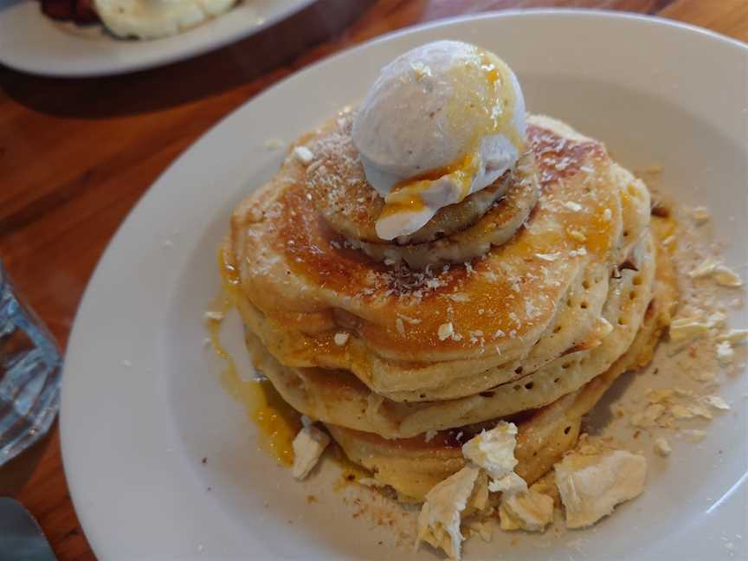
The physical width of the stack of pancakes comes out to 13.8 cm.
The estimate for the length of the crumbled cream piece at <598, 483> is 2.9 cm.
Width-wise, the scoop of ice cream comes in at 4.6 cm.
